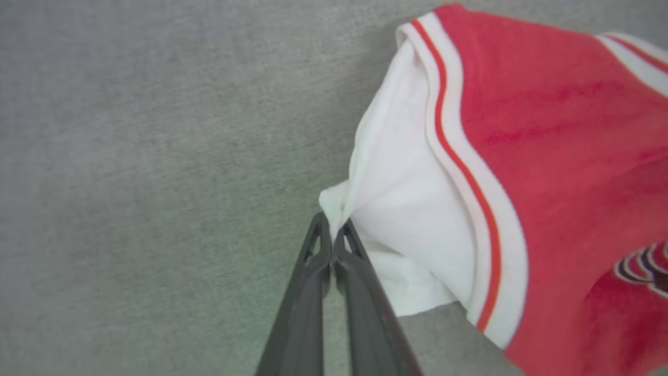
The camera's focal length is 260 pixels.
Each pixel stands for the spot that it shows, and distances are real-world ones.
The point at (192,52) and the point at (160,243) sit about 11.4 cm from each other.
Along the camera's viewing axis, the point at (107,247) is 14.5 cm out.
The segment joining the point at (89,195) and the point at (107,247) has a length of 3.3 cm.
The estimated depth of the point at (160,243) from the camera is 14.5 cm.
